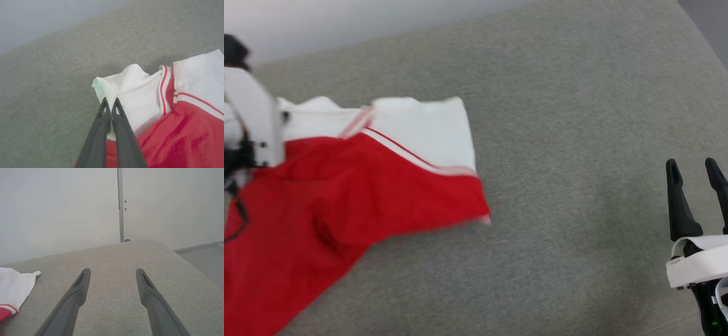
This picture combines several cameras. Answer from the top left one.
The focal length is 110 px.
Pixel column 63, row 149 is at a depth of 0.171 metres.
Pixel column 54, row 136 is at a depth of 0.174 metres.
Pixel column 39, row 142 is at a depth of 0.171 metres.
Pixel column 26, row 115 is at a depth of 0.179 metres.
